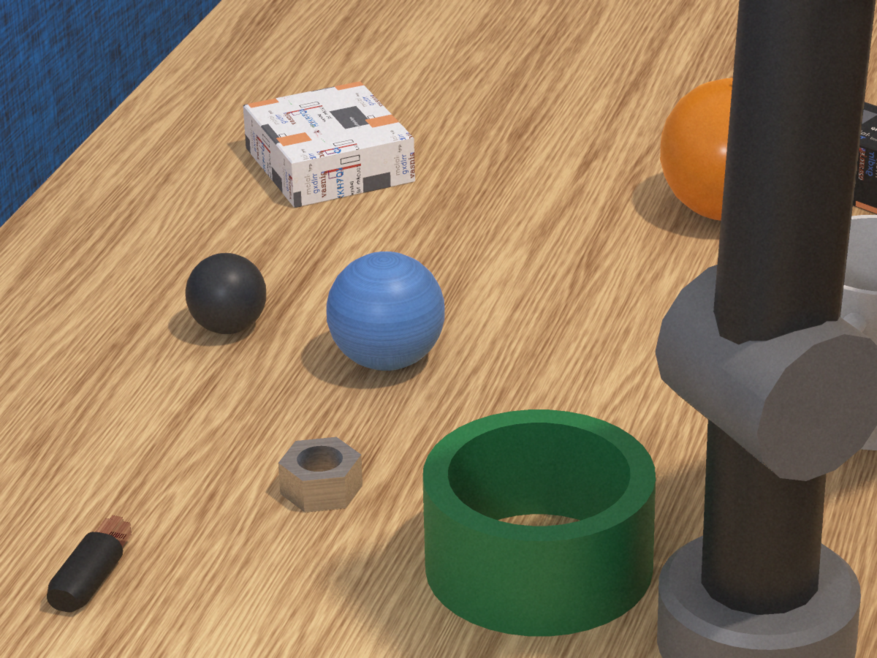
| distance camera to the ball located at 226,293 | 121cm |
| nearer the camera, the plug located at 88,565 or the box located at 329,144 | The plug |
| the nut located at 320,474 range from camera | 110cm |
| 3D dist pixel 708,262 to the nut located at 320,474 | 29cm |
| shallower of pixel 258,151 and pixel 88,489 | Pixel 88,489 |
